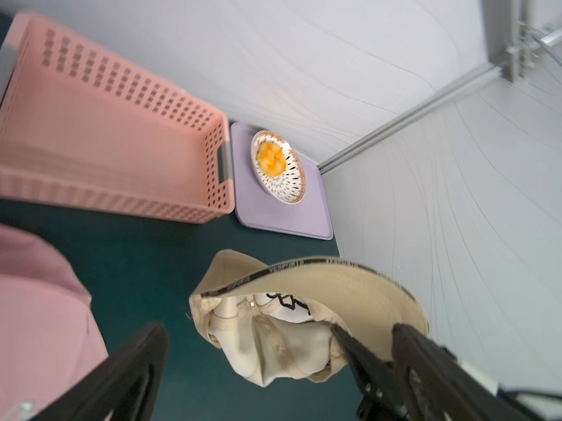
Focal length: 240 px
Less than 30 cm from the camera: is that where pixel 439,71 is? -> No.
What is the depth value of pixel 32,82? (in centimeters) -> 32
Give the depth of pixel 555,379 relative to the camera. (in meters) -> 0.48
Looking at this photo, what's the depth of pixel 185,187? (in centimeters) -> 44
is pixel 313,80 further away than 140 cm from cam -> No.
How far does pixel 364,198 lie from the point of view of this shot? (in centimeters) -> 80
